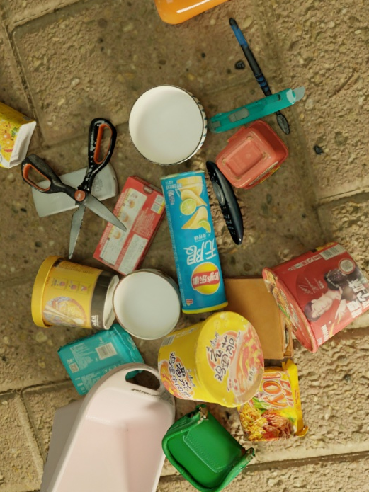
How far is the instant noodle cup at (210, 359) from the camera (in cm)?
97.8
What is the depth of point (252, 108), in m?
0.942
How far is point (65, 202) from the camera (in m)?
1.052
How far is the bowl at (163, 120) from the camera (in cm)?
97.2
